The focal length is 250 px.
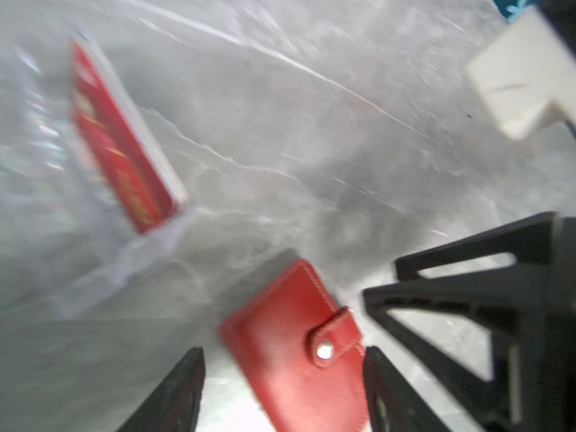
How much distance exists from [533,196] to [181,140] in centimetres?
40.1

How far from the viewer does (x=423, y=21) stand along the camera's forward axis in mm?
326

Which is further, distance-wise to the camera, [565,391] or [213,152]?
[213,152]

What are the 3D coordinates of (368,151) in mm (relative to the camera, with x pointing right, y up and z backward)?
(77, 58, -239)

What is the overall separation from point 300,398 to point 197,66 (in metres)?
0.245

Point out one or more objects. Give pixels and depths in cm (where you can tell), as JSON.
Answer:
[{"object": "glossy red card", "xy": [119, 142], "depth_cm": 11.8}, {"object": "clear card holder", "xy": [131, 264]}]

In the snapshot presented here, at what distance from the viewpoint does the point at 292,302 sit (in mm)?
172

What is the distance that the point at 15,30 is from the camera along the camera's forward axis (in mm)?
169

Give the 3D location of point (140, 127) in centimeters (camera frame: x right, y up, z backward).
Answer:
(-6.4, 3.6, -10.8)

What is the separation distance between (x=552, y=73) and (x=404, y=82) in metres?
0.236

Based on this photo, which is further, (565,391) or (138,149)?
(138,149)

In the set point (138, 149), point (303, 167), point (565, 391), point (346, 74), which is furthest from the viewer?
point (346, 74)

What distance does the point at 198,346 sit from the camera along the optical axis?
0.506 ft

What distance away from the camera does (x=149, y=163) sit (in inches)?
4.24

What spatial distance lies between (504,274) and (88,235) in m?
0.211

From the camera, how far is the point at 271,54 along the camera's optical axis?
0.232 metres

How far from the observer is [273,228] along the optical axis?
190mm

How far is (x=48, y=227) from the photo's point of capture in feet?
0.478
